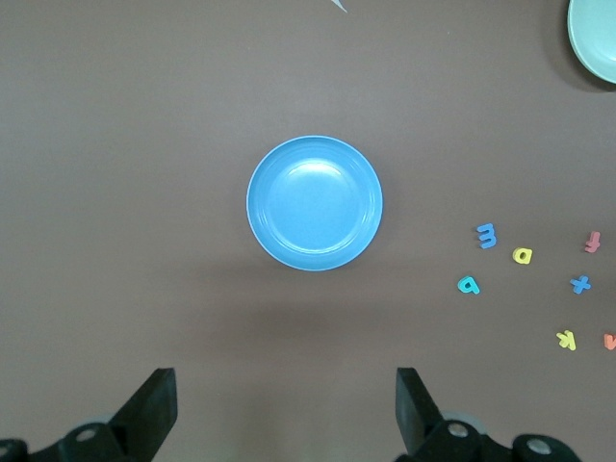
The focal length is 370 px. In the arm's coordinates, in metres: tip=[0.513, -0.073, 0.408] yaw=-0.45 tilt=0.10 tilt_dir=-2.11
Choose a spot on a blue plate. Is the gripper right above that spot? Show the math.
Blue plate: at (315, 196)
Where the gripper would land: (306, 225)
Gap right in the picture ≈ 0.014 m
Gap up in the picture ≈ 0.042 m
Picture right, in the arm's axes = (cos(yaw), sin(yaw)) = (cos(-0.45), sin(-0.45)) = (0.900, -0.435)
Picture up, in the arm's axes = (-sin(yaw), cos(yaw)) = (0.435, 0.900)
Move = gap right × picture right + gap up × picture up = 0.014 × (0.900, -0.435) + 0.042 × (0.435, 0.900) = (0.031, 0.032) m
Target = tip + move = (0.513, -0.073) + (0.031, 0.032) = (0.544, -0.041) m
Distance to move = √(0.031² + 0.032²) = 0.045 m
Lined up (within 0.02 m)? 0.045 ≥ 0.02, so no
